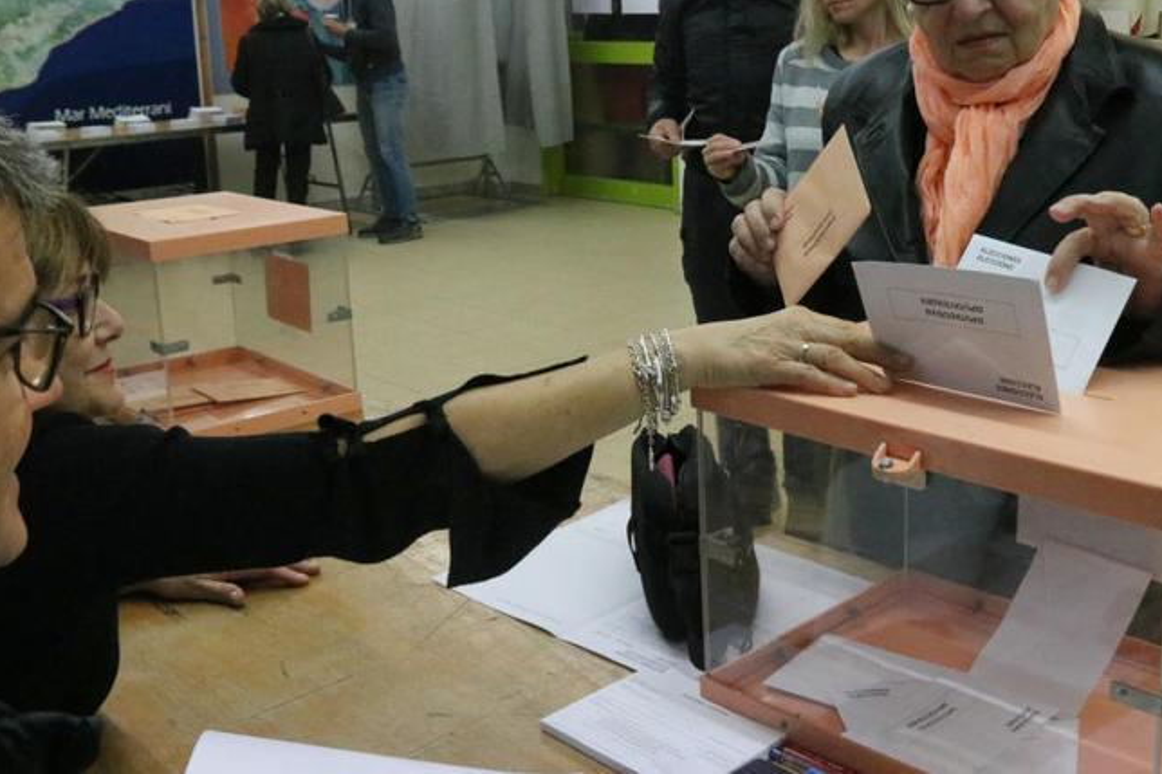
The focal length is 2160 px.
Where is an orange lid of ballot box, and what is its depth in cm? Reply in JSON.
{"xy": [1081, 444], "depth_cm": 164.8}
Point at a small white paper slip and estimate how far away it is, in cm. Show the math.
Location: (964, 329)
Edge pixels: (852, 269), (1054, 374)
Size in pixels = √((1054 − 852)² + (374 − 269)²) = 228 px
True size ≈ 18.2 cm
Depth = focal length × true size / size in pixels = 2160 × 18.2 / 228 = 172.4 cm
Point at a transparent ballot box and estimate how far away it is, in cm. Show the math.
Location: (231, 313)
Edge pixels: (94, 208), (359, 410)
Size in pixels = √((359 − 94)² + (410 − 208)²) = 333 px
True size ≈ 47.1 cm
Depth = focal length × true size / size in pixels = 2160 × 47.1 / 333 = 305.5 cm
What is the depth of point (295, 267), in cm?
308.8
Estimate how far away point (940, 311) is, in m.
1.731
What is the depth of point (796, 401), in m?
1.796
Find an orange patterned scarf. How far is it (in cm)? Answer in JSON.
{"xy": [975, 132], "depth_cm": 209.1}
